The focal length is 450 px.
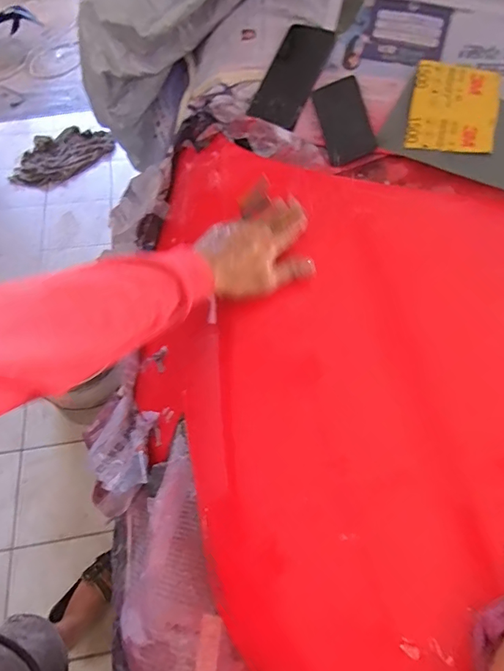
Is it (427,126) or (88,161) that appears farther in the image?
(88,161)

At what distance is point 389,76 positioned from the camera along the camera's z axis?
667mm

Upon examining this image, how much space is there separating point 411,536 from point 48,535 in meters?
1.216

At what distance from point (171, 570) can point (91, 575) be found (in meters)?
0.942

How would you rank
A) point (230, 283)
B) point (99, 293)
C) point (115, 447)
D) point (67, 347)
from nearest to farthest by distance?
point (67, 347) < point (99, 293) < point (230, 283) < point (115, 447)

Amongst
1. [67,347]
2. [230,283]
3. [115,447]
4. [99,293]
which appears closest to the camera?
[67,347]

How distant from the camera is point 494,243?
1.900ft

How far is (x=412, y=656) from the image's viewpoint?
1.326 ft

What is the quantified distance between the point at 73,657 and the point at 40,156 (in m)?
2.114

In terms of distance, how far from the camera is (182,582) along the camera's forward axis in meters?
0.439

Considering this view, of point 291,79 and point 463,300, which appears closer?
point 463,300

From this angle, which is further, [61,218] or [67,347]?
[61,218]

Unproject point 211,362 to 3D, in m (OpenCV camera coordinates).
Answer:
(-0.049, 0.033, 0.544)

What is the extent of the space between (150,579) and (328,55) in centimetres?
75.4

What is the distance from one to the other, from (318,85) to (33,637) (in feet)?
3.352

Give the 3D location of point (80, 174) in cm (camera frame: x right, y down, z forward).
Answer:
(-83.6, -78.5, 219.0)

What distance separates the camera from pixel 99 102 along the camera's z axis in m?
0.922

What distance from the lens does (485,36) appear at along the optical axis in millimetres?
672

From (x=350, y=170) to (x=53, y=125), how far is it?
2256mm

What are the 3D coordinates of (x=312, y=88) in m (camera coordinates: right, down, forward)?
(0.092, -0.379, 0.689)

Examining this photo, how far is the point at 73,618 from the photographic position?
3.712 ft

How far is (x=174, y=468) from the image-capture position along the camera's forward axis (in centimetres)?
49.8

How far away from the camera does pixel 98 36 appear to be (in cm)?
79.7
